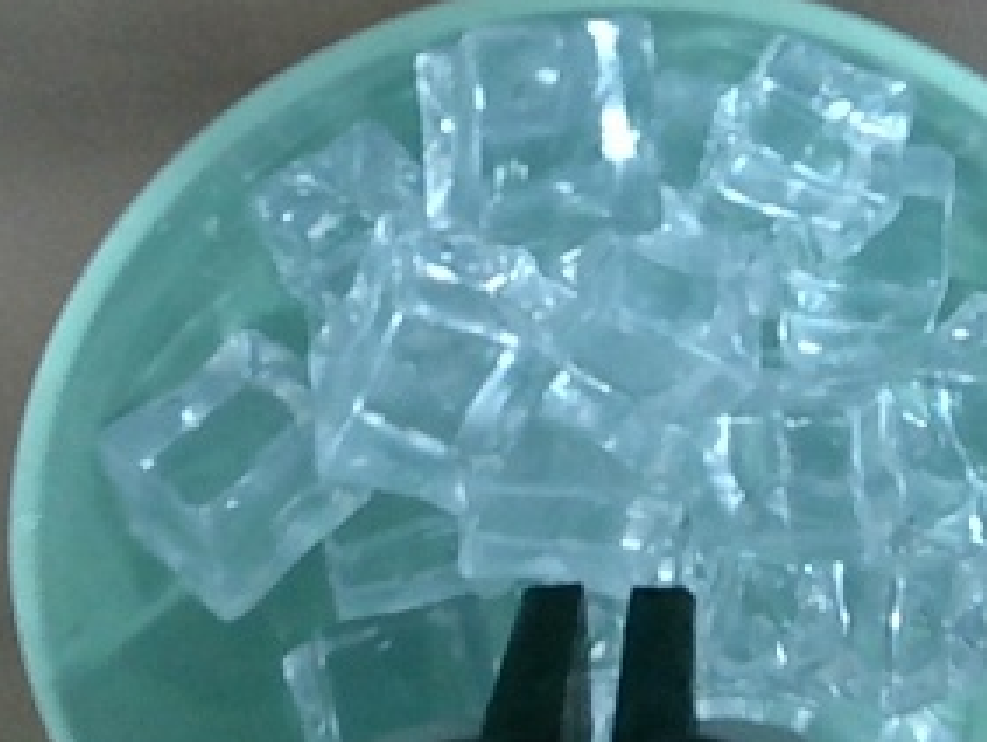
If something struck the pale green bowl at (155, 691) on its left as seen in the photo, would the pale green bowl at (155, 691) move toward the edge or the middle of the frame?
the middle
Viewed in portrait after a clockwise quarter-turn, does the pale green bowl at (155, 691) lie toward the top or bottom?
top
